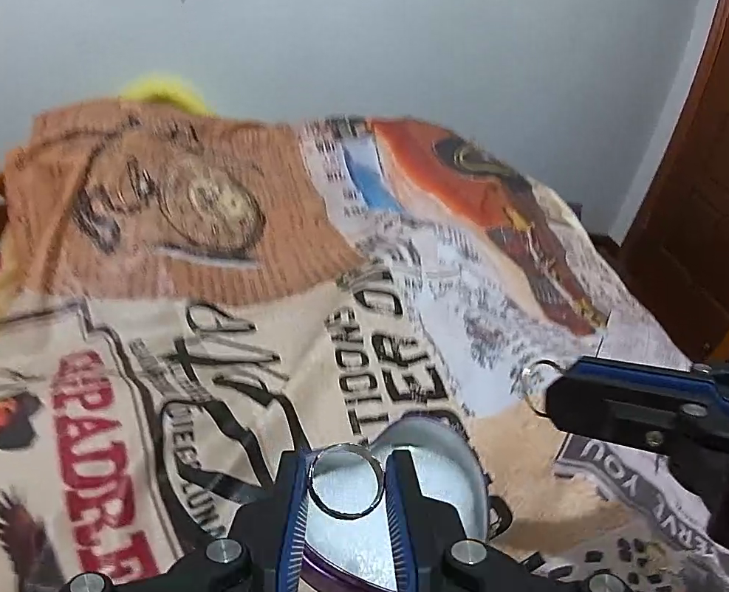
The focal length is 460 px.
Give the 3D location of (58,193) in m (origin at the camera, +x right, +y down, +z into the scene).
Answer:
(-0.293, -0.110, 0.360)

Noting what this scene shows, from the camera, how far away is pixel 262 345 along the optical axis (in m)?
0.321

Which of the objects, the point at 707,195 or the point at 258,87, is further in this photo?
the point at 707,195

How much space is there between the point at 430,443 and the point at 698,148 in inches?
81.59

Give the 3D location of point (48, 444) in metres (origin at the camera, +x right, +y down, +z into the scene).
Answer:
(-0.158, 0.069, 0.177)

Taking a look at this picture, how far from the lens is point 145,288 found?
371mm

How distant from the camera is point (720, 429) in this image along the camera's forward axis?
0.080 meters

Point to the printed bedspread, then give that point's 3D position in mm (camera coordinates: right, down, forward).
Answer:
[170,334], at (-162, 30, 356)

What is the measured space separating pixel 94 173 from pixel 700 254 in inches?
80.64

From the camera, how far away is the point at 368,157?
2.224 ft

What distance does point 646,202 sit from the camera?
183.1 cm

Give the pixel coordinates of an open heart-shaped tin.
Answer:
(442,474)

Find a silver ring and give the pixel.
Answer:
(346,482)

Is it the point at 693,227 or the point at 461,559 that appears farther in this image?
the point at 693,227

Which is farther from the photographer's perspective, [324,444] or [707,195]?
[707,195]

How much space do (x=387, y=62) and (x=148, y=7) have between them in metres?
0.707

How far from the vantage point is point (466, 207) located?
61.3cm

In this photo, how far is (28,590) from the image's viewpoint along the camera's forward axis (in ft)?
0.403

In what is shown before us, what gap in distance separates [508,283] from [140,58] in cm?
112.1

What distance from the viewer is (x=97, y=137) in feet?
1.299
